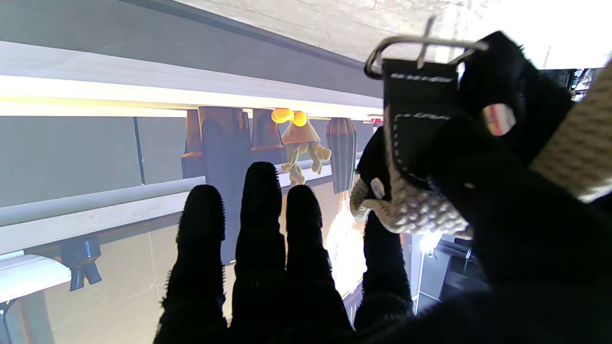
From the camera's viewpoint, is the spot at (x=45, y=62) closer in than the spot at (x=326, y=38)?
Yes.
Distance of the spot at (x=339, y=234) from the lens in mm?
688 mm.
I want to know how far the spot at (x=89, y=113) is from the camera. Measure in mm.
288 mm.
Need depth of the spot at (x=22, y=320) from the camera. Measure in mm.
257 mm.
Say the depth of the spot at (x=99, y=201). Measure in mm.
299 mm.
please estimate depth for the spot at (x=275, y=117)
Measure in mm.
487 mm.
